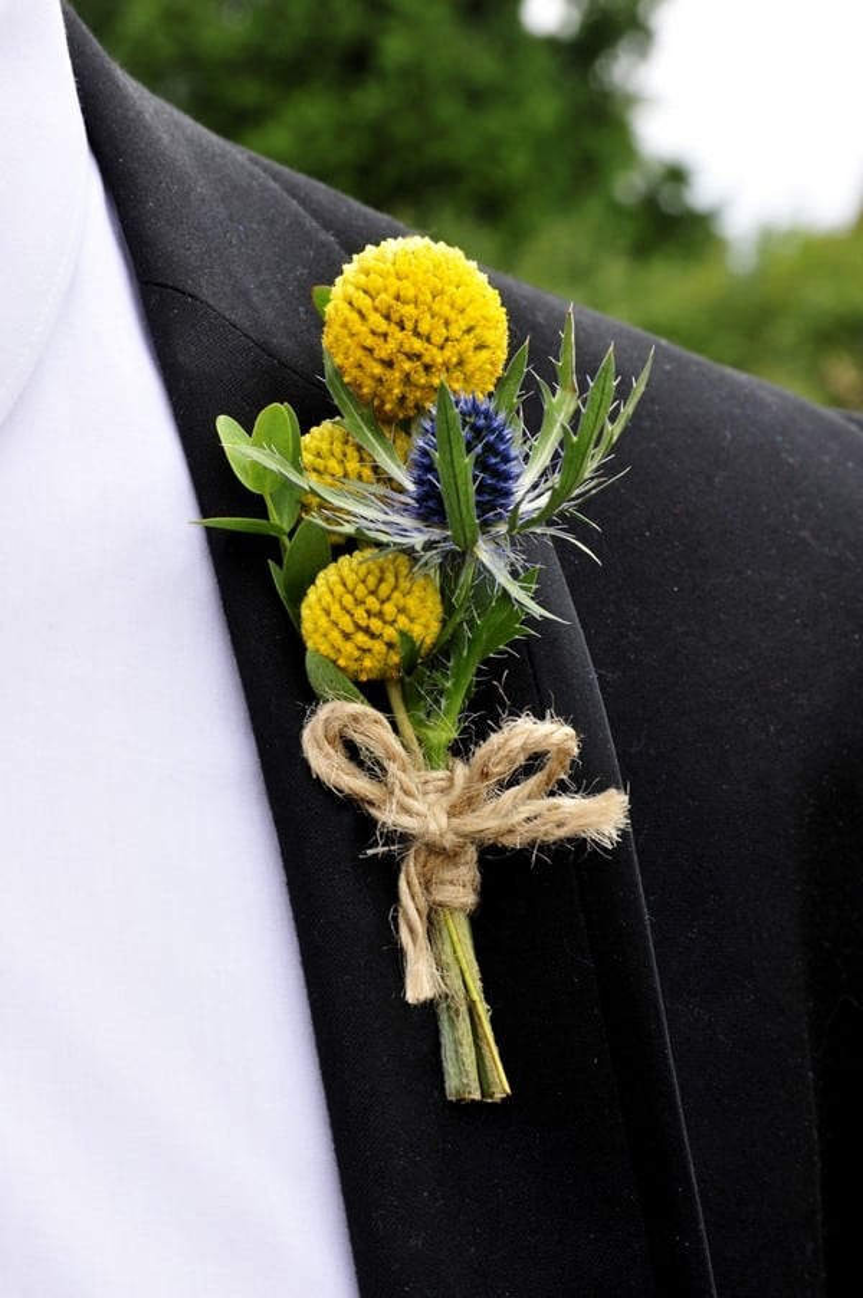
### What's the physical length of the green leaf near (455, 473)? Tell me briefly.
My estimate is 2.7 cm.

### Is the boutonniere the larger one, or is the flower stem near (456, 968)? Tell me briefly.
Probably the boutonniere.

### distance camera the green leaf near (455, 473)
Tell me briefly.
Its depth is about 35.7 cm.

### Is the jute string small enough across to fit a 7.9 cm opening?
yes

